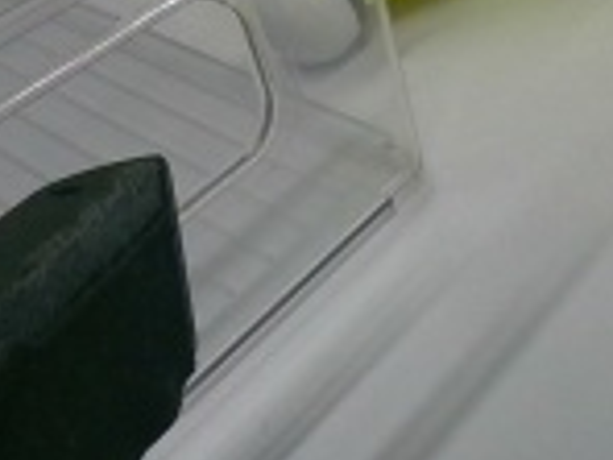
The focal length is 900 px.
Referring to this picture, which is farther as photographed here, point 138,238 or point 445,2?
point 445,2

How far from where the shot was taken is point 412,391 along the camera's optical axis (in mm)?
158

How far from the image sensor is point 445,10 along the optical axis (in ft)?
0.808

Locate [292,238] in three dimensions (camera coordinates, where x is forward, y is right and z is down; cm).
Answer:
(17.7, -0.2, 0.2)

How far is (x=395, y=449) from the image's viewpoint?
151 millimetres

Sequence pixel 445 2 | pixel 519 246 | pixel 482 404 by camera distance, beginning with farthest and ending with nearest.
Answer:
pixel 445 2, pixel 519 246, pixel 482 404

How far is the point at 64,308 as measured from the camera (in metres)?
0.078

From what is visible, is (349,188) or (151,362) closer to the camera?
(151,362)

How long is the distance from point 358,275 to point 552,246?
3.9cm

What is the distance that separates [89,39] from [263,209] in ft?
0.173

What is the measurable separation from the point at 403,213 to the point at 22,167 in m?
0.094

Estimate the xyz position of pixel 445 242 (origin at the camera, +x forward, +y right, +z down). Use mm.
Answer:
(183, 28, 3)

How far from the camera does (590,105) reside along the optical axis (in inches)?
7.93

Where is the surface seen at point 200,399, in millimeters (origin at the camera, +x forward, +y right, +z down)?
(170, -18, 30)

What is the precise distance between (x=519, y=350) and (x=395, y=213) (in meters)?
0.047

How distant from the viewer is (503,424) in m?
0.148

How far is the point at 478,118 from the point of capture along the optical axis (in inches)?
8.21

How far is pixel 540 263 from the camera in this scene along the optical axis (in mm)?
171

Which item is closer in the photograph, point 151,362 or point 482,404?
point 151,362

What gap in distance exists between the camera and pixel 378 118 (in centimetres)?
17.4

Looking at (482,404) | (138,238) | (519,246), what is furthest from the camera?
(519,246)
